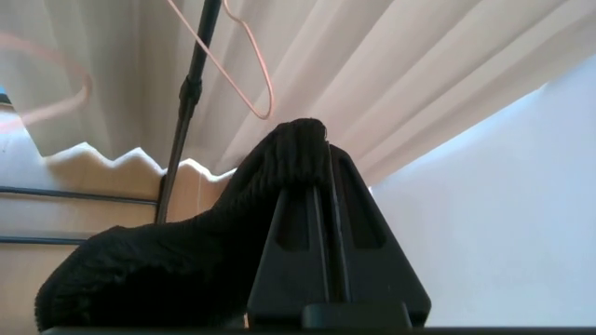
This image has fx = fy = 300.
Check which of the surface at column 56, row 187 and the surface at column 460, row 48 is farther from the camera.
The surface at column 56, row 187.
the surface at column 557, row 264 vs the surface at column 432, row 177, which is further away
The surface at column 432, row 177.
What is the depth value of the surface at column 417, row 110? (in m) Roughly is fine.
0.96 m.
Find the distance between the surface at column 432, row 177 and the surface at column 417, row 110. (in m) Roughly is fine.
0.39 m.
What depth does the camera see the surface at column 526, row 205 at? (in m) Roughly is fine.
0.90 m.
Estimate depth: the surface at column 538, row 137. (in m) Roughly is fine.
0.90 m.
